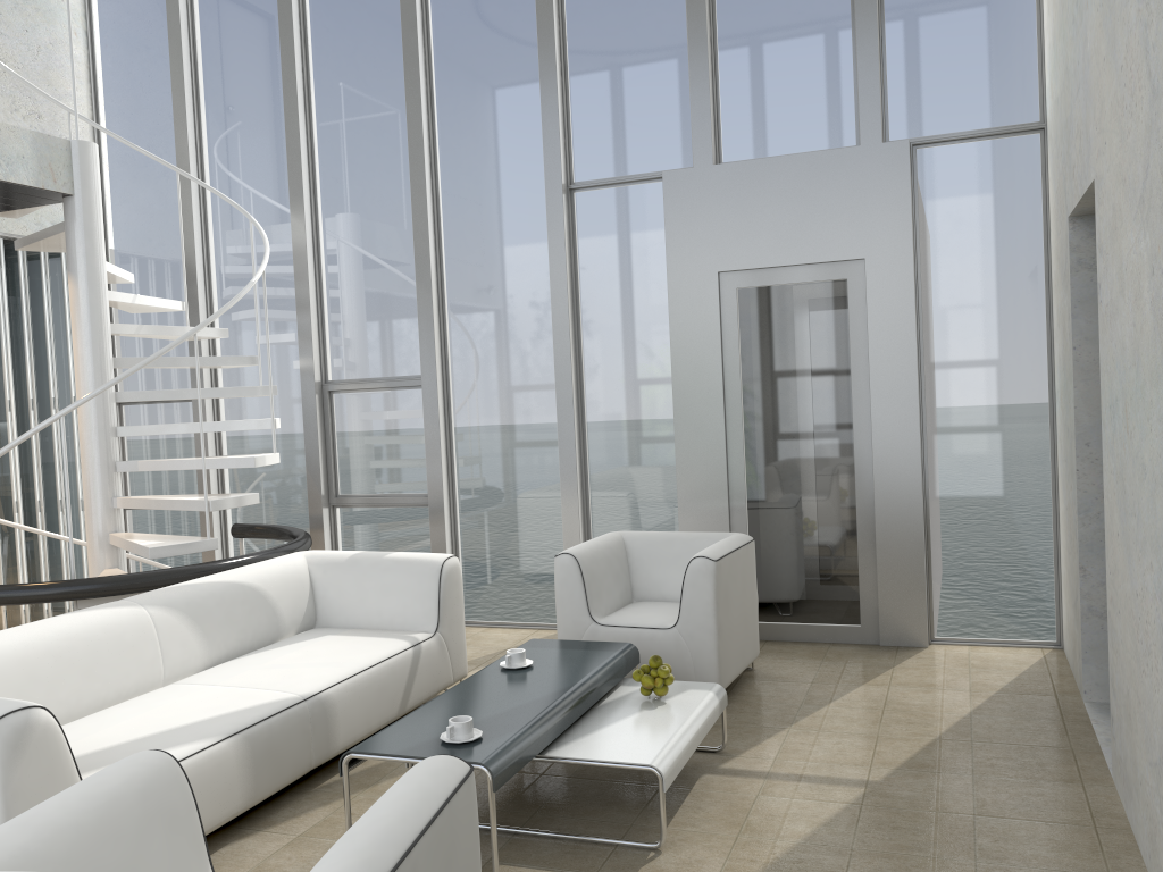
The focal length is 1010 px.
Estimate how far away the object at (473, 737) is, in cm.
315.1
